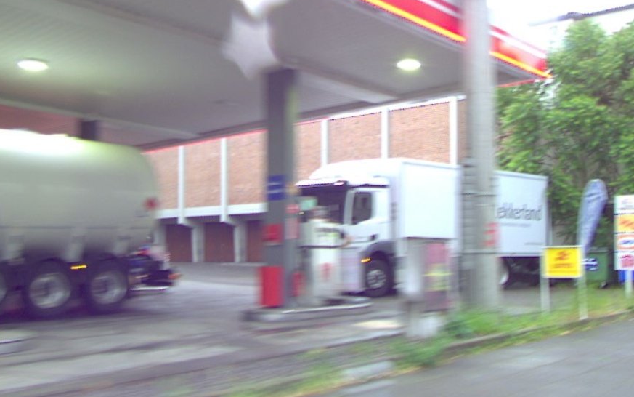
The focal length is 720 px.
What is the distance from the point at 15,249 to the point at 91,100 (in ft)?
17.5

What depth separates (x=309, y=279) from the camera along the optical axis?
1401 centimetres

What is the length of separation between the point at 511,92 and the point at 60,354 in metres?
22.6

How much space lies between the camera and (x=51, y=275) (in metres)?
12.6

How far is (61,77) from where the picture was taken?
47.4 feet

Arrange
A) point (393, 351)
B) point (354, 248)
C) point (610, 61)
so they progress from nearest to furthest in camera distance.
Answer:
point (393, 351)
point (354, 248)
point (610, 61)

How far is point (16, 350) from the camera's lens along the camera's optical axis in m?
8.66

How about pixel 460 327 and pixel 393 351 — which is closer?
pixel 393 351

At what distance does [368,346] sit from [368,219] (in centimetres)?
1014

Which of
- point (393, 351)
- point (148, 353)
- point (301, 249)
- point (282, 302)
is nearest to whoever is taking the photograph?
point (393, 351)

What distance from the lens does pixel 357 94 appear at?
16.1 meters

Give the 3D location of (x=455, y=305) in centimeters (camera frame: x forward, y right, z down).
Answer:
(1001, 184, 140)

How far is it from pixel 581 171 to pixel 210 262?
67.0 feet

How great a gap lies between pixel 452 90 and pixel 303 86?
313 centimetres

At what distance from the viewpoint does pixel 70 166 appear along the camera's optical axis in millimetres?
13045

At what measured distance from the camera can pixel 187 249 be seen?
44.8 metres

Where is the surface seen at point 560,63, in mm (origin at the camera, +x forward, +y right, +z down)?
(25275, 7931, -4243)

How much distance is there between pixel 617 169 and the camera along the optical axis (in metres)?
26.1

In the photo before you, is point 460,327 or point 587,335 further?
point 587,335

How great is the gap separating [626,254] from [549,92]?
16411mm

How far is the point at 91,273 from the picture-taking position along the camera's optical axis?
516 inches

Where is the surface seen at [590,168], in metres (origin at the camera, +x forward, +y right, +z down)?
(31.21, 11.06, -1.15)

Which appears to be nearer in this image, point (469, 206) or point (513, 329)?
point (513, 329)
